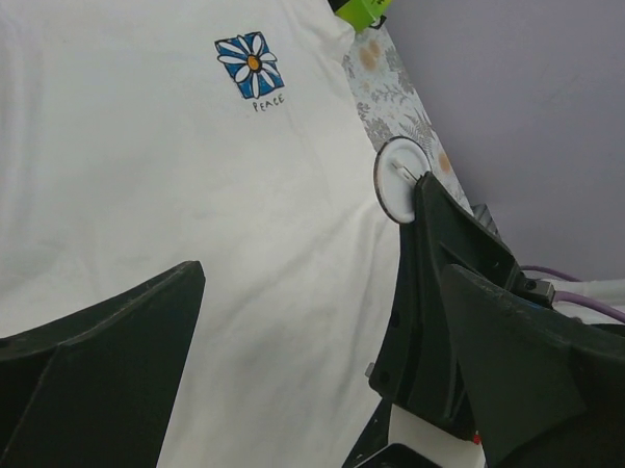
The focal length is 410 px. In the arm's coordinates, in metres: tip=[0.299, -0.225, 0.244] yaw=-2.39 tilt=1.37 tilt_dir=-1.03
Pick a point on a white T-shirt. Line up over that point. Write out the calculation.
White T-shirt: at (181, 125)
Going straight down, the gripper lands at: (109, 329)
Error right in the image: about 0.023 m
Error up in the image: about 0.186 m
Image right, in the arm's axes = (cos(yaw), sin(yaw)) = (cos(-2.39), sin(-2.39)) = (-0.731, -0.683)
Image up, in the arm's axes = (-sin(yaw), cos(yaw)) = (0.683, -0.731)
Move = error right * image right + error up * image up = 0.023 * (-0.731, -0.683) + 0.186 * (0.683, -0.731) = (0.110, -0.152) m
Goal = tip + move = (0.299, -0.225) + (0.110, -0.152) = (0.409, -0.377) m
Distance to move = sqrt(0.110^2 + (-0.152)^2) = 0.188 m
Already lined up (within 0.02 m)? 0.188 >= 0.02, so no
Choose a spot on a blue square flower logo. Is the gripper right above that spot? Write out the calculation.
Blue square flower logo: at (245, 56)
Going straight down, the gripper lands at: (109, 329)
Error right in the image: about 0.077 m
Error up in the image: about 0.303 m
Image right, in the arm's axes = (cos(yaw), sin(yaw)) = (cos(-2.39), sin(-2.39)) = (-0.731, -0.683)
Image up, in the arm's axes = (-sin(yaw), cos(yaw)) = (0.683, -0.731)
Move = error right * image right + error up * image up = 0.077 * (-0.731, -0.683) + 0.303 * (0.683, -0.731) = (0.151, -0.274) m
Goal = tip + move = (0.299, -0.225) + (0.151, -0.274) = (0.450, -0.499) m
Distance to move = sqrt(0.151^2 + (-0.274)^2) = 0.313 m
Lined up (within 0.02 m)? 0.313 >= 0.02, so no
